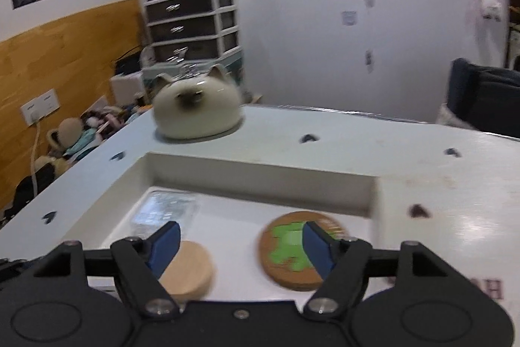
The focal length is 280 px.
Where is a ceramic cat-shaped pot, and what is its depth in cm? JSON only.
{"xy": [196, 105], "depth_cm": 47.8}
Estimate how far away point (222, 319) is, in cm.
5.2
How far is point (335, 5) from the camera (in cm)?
91.7
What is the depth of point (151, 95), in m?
1.132
